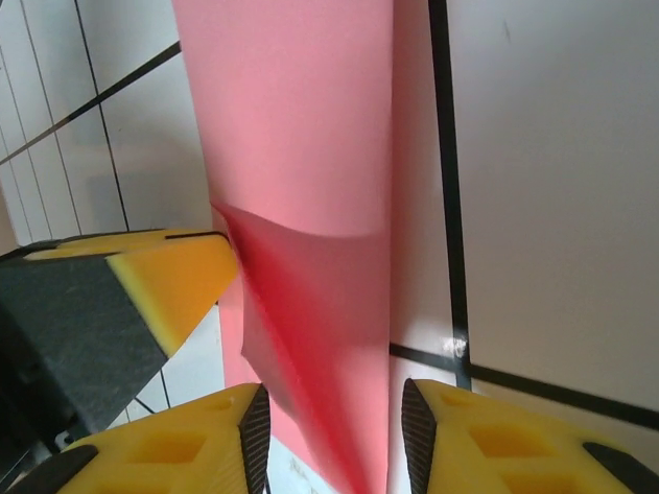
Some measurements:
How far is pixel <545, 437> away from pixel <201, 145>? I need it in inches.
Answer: 5.6 inches
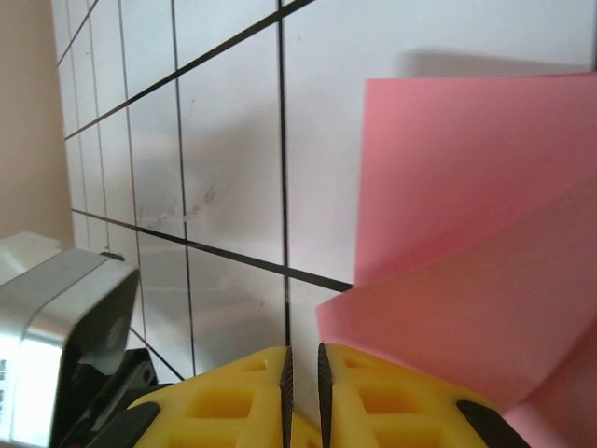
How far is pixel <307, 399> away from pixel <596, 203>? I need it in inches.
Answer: 4.8 inches
